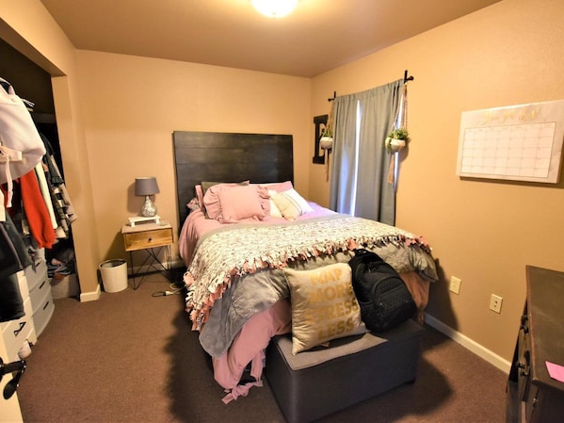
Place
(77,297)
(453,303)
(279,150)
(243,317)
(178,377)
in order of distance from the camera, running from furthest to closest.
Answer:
(279,150), (77,297), (453,303), (178,377), (243,317)

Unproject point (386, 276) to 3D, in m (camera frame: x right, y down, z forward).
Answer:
(0.61, 0.38, 1.66)

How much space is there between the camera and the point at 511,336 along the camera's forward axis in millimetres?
1876

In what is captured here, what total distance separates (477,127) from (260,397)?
2.22 metres

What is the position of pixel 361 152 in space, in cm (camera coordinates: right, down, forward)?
(80, -60, 291)

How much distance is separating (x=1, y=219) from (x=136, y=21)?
71.4 inches

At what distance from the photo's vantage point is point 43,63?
2.07 m

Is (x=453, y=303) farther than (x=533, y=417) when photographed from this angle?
Yes

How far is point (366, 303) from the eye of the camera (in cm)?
162

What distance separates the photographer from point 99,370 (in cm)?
189

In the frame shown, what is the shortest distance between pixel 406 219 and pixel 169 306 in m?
2.31

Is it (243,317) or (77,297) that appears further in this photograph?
(77,297)

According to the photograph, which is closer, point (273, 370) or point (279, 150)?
point (273, 370)

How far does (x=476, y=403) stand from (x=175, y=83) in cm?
373

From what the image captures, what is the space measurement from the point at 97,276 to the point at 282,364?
2333 mm

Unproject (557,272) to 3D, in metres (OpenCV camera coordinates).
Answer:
(1.44, 0.32, 1.49)

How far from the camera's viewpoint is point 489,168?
190 centimetres

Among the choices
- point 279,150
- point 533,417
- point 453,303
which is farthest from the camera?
point 279,150

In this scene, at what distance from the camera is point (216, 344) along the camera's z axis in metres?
1.58

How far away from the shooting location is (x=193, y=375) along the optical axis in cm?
185

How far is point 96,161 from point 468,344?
376 cm

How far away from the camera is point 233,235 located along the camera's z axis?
2.14 m

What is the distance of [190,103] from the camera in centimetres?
327
